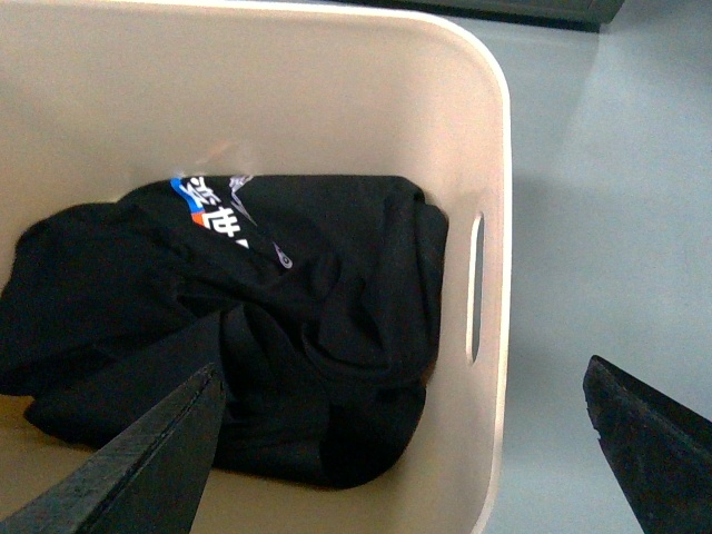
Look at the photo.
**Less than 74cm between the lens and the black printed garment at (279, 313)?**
Yes

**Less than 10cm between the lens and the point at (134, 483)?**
Yes

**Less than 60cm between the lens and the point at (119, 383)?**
Yes

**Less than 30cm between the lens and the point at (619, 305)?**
No

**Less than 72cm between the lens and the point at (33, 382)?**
Yes

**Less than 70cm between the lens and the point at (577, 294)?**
Yes

